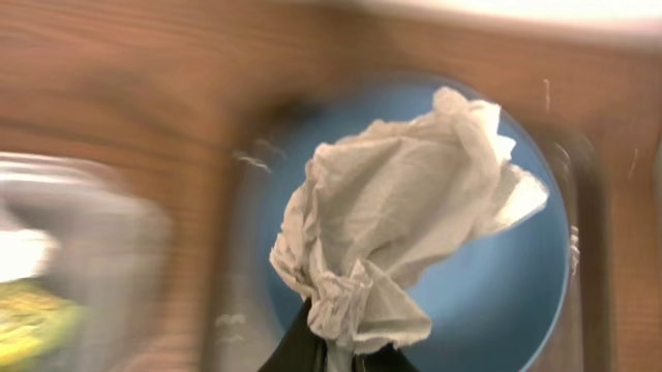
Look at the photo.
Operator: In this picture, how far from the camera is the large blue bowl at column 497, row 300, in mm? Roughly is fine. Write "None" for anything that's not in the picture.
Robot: 232
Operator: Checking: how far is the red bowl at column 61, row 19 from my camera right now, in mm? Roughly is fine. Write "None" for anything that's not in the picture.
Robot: None
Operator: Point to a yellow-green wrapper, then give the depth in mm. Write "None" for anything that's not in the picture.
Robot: column 30, row 320, 212 mm
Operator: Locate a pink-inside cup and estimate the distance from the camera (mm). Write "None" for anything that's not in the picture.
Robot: None
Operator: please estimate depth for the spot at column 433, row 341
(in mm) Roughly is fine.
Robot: 232
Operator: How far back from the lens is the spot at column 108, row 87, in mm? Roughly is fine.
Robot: 251
